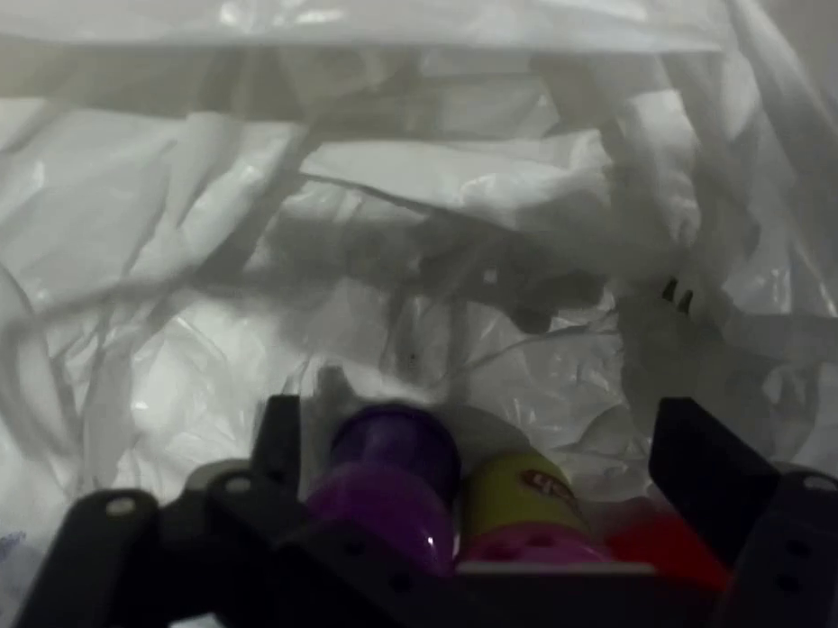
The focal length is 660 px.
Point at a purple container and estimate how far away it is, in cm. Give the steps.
Pixel: (393, 435)
Edge pixels: (340, 426), (460, 467)
Size in the image = sqrt((460 - 340)^2 + (467 - 426)^2) = 127 px
True size ≈ 4.2 cm
Depth = focal length * true size / size in the image = 660 * 4.2 / 127 = 21.8 cm
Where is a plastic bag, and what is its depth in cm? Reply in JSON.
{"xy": [121, 226], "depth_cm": 17.4}
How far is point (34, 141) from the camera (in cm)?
16.7
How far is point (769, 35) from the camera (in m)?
0.119
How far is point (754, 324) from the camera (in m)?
0.145
